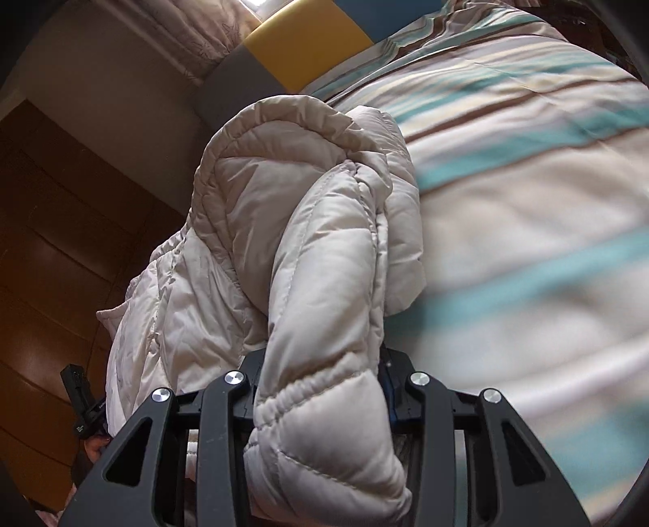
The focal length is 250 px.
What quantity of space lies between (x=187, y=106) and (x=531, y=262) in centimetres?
159.0

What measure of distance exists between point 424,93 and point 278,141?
0.240m

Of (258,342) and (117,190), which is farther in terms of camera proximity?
(117,190)

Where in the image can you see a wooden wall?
(53, 243)

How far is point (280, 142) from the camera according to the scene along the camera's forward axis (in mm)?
117

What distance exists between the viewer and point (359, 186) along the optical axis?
10.4cm

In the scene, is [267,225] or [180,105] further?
[180,105]

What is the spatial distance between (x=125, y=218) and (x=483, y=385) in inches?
75.16

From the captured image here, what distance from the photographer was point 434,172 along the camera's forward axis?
0.172 meters

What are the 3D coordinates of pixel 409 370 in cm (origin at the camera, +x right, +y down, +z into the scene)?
(3.1, 3.6, 8.4)

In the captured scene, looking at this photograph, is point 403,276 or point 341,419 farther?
point 403,276

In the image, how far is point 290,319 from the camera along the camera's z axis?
0.072 meters

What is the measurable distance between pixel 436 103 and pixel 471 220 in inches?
6.80

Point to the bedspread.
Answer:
[527, 203]

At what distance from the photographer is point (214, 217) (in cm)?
14.4

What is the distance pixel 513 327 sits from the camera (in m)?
0.094

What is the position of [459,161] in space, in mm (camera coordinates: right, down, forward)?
(102, -84, 160)

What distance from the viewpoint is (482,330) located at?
0.339ft

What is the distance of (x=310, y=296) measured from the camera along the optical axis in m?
0.074
